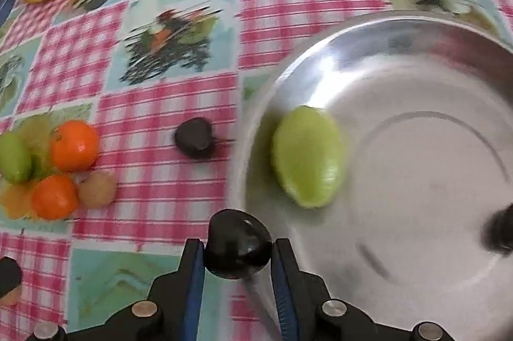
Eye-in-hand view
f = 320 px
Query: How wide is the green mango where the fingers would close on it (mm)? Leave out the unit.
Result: 39
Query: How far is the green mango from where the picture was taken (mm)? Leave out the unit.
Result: 156
